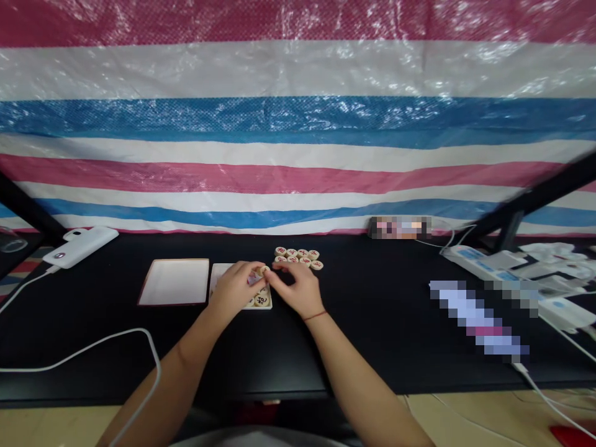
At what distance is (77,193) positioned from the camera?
11.06 inches

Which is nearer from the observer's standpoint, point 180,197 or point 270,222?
point 180,197

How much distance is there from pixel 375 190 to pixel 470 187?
0.269 metres

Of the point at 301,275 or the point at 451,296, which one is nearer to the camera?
the point at 301,275

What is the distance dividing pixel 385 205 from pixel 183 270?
53.1cm

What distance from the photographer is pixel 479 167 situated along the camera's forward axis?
52.5cm

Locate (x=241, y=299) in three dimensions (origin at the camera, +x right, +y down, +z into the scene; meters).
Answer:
(-0.091, 0.164, 0.309)

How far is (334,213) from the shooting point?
1.746ft

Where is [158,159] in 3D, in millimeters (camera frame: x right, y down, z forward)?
(-243, -153, 293)

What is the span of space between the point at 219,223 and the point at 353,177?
30.0 centimetres

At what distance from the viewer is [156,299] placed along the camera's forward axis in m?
0.318

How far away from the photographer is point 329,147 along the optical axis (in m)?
0.349

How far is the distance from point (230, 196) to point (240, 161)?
94mm

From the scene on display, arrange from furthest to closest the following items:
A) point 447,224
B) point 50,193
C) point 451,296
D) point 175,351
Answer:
1. point 447,224
2. point 451,296
3. point 50,193
4. point 175,351

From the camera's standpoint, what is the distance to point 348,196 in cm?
47.6

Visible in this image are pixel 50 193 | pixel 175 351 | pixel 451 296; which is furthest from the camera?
pixel 451 296

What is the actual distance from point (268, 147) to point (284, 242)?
41.3 centimetres

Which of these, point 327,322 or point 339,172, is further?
point 339,172

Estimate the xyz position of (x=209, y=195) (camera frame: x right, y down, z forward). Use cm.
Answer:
(-17.6, -7.6, 36.5)

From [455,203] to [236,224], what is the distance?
1.868 feet

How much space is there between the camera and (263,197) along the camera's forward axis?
403 millimetres

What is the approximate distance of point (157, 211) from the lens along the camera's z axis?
0.371m

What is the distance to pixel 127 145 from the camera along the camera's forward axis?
0.261m
